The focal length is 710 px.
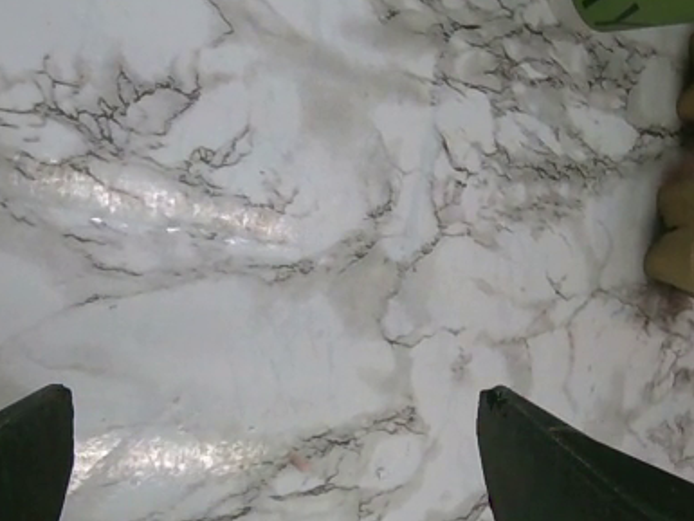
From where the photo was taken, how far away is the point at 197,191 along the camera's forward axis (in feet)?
0.839

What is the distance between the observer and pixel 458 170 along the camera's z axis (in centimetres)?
34.7

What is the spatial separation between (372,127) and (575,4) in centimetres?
14.7

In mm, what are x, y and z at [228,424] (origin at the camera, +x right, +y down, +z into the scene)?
(-46, 63, 267)

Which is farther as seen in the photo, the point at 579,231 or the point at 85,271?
the point at 579,231

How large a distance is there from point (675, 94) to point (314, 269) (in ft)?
1.043

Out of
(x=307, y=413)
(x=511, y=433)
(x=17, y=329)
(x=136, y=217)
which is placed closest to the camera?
(x=511, y=433)

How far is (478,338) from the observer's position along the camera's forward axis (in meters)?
0.364

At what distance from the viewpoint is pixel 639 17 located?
365 mm

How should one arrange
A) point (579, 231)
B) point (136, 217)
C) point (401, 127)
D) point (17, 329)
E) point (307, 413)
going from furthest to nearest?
point (579, 231) → point (401, 127) → point (307, 413) → point (136, 217) → point (17, 329)

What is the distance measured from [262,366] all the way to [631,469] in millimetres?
194

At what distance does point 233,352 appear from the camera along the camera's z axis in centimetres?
26.8

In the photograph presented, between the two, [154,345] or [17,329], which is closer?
[17,329]

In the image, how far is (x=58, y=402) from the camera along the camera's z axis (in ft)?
0.438

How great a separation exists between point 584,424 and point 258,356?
0.817ft

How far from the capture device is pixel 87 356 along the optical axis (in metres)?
0.230

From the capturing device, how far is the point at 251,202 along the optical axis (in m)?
0.271

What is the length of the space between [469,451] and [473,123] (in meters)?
0.166

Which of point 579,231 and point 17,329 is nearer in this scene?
point 17,329

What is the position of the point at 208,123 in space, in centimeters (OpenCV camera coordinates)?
(-5.1, -4.9, 25.8)

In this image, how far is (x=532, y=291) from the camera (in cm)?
39.2

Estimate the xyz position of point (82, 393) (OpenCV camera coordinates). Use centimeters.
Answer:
(-8.9, 4.5, 23.0)

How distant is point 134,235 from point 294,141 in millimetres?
78
